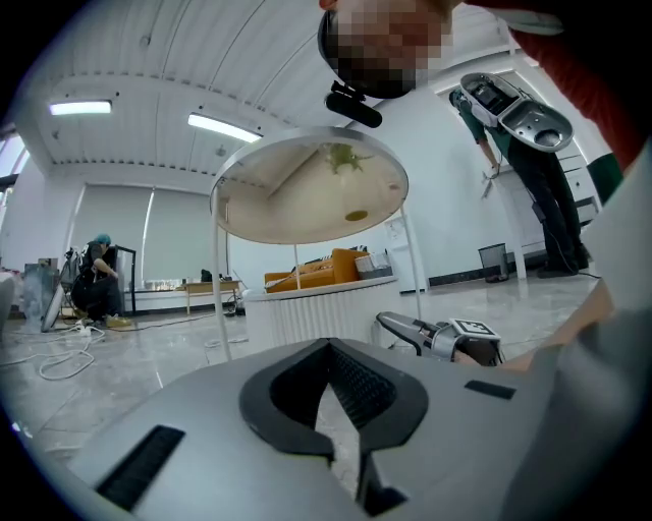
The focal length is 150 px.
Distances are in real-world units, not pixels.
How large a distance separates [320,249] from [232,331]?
1890mm

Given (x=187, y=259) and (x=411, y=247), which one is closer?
(x=411, y=247)

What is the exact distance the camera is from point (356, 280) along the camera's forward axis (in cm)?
157.1

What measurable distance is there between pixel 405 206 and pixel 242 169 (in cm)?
163.8

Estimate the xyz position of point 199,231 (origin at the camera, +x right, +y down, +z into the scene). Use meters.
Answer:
(-2.667, -0.642, 2.694)

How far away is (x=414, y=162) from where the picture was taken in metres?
1.49

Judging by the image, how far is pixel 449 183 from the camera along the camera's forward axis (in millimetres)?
1253

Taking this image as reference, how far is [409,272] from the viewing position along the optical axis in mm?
1317

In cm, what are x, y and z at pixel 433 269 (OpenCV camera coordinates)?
(112.1, 7.7, 140.9)

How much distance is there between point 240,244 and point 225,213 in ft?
10.92

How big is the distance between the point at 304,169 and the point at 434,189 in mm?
1754

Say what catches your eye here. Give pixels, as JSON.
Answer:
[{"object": "white ribbed ceiling", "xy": [153, 61]}, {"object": "wide bright window", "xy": [121, 229]}, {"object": "black bin", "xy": [492, 256]}]

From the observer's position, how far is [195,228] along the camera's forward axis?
2645 mm

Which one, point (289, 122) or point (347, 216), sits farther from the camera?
point (289, 122)

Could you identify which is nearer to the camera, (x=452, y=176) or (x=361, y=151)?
(x=361, y=151)

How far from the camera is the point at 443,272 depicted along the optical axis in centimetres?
133.6

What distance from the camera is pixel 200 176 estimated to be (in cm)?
263.5

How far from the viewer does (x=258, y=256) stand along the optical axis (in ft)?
11.19
